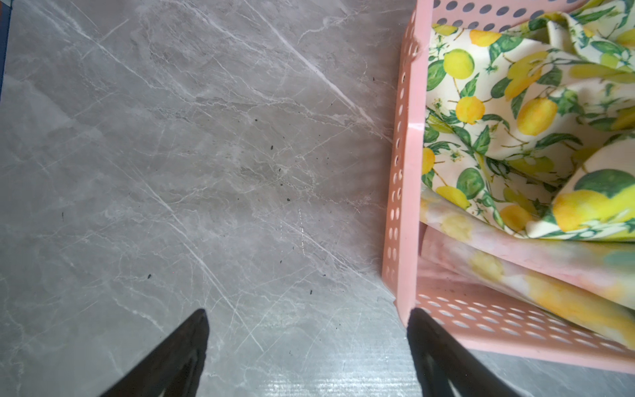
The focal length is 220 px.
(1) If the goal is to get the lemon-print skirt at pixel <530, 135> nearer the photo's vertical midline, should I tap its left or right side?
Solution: right
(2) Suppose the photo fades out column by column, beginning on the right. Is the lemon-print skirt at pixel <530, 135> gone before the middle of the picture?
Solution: yes
